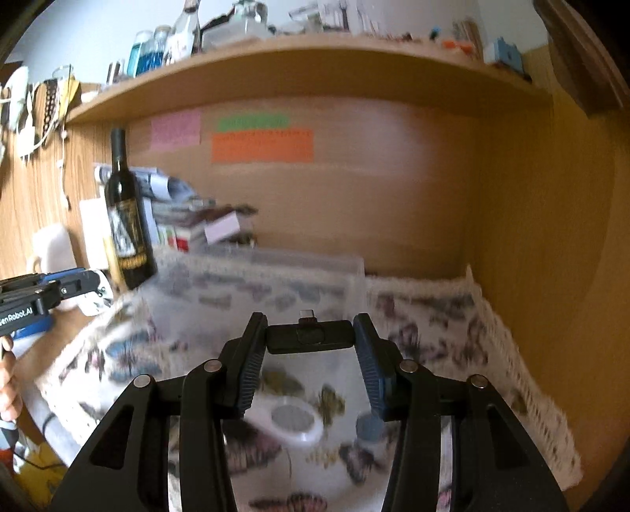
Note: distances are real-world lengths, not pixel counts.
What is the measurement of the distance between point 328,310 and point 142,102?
0.472m

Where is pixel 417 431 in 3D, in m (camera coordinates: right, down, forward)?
(0.028, 0.044, 0.046)

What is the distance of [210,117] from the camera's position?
0.396 m

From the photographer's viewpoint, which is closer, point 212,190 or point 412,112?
point 412,112

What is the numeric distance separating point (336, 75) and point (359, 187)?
0.690ft

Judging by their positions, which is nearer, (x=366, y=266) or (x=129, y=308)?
(x=129, y=308)

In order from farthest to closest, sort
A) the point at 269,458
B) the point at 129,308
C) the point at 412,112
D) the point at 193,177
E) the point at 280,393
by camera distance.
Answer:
the point at 193,177 → the point at 412,112 → the point at 129,308 → the point at 280,393 → the point at 269,458

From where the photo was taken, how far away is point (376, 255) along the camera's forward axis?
0.465 meters

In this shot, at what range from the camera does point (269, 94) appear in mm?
352

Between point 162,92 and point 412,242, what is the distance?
20.21 inches

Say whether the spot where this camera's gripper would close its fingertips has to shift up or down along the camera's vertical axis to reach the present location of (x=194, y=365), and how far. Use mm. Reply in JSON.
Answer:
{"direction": "down", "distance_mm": 79}

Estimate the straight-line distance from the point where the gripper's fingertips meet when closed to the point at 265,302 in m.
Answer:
0.238

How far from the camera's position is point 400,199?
1.358 feet

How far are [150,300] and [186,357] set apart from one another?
0.147m

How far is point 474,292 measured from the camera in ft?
1.084

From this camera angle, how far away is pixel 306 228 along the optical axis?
46.7cm

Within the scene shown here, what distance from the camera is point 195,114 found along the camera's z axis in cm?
39.4

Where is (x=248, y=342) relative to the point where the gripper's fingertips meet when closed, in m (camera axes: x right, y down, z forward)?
(-0.025, -0.004, -0.038)

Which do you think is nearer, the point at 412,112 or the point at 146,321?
the point at 146,321

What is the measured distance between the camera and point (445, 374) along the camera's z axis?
22.8cm

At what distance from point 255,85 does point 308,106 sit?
4.44 inches

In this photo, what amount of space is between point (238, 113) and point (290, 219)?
0.777 feet

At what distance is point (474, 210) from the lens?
0.364 metres

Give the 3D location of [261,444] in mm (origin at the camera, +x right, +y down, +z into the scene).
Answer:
(-40, 156, 161)

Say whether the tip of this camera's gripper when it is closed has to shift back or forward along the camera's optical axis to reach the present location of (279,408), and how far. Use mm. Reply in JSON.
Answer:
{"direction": "forward", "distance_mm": 39}

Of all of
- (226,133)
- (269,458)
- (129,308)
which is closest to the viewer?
(269,458)

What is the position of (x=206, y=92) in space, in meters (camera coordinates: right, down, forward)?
(-0.166, -0.274, 0.301)
